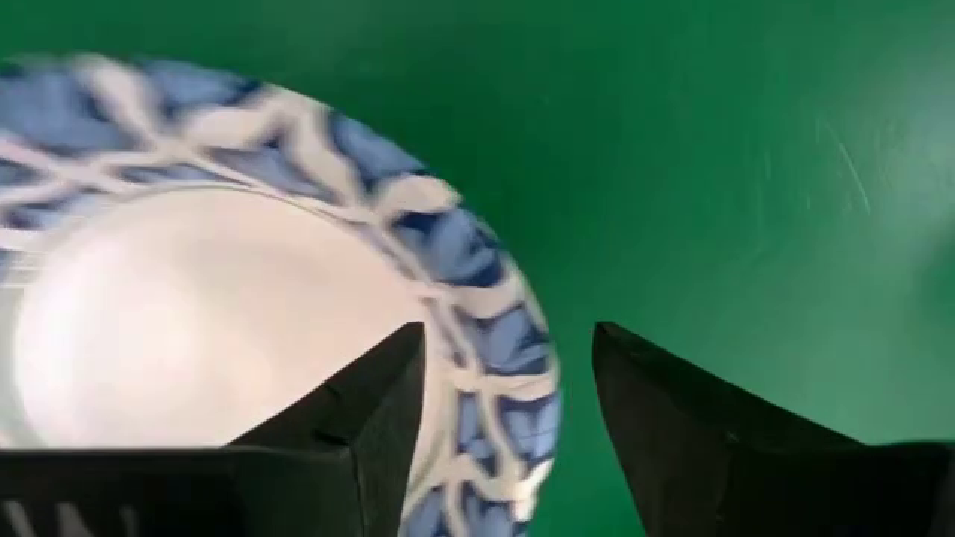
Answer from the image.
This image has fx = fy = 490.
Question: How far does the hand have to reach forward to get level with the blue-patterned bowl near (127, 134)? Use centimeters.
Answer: 0.7 centimeters

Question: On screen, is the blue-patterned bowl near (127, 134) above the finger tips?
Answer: yes

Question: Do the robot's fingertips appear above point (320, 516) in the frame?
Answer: yes

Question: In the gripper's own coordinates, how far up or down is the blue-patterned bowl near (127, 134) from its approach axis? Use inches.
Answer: up by 1.8 inches

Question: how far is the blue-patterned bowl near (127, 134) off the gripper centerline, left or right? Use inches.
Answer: left by 3.2 inches

